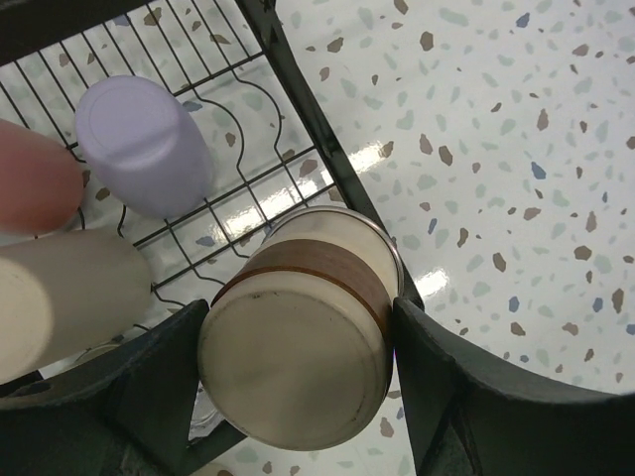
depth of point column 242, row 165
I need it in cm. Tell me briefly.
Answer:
From the lens, point column 242, row 165 is about 33.9 centimetres away.
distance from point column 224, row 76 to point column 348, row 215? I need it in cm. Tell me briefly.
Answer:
The estimated distance from point column 348, row 215 to point column 224, row 76 is 22.2 centimetres.
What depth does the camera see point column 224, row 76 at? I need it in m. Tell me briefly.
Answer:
Looking through the camera, point column 224, row 76 is about 0.337 metres away.
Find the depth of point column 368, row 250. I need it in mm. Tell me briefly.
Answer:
From where the picture was taken, point column 368, row 250 is about 158 millimetres away.
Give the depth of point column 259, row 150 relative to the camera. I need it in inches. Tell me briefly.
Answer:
The camera is separated from point column 259, row 150 by 13.4 inches.
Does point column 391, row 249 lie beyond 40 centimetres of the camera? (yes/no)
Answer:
No.
